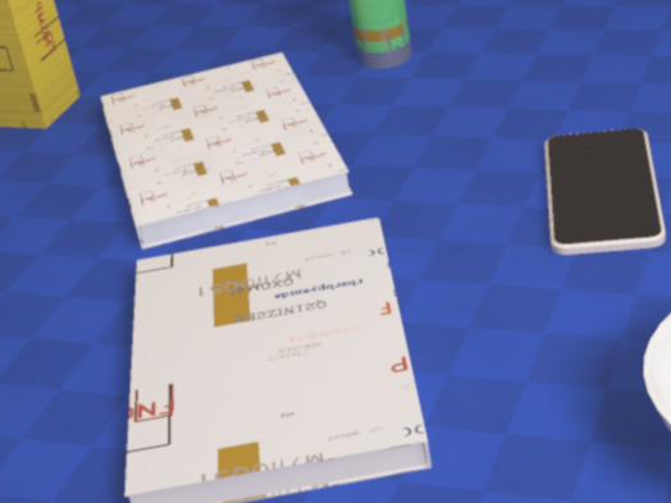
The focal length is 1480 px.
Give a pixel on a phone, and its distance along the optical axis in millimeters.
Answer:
(602, 192), 1019 millimeters

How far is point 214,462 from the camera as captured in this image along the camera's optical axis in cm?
82.1

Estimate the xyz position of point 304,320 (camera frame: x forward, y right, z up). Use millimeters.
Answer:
(924, -19, -43)

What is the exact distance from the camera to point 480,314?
0.93 metres

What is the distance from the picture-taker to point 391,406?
83.8 centimetres

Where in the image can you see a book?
[268, 371]

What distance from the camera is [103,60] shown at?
136.2 cm

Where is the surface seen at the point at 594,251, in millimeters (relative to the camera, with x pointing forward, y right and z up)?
(970, 170, 0)

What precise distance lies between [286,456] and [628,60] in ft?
1.77

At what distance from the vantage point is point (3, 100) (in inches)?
49.50

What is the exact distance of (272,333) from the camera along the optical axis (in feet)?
3.01

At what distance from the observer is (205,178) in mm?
1100

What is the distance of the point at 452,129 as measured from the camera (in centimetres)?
114.7

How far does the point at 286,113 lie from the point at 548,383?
15.51 inches
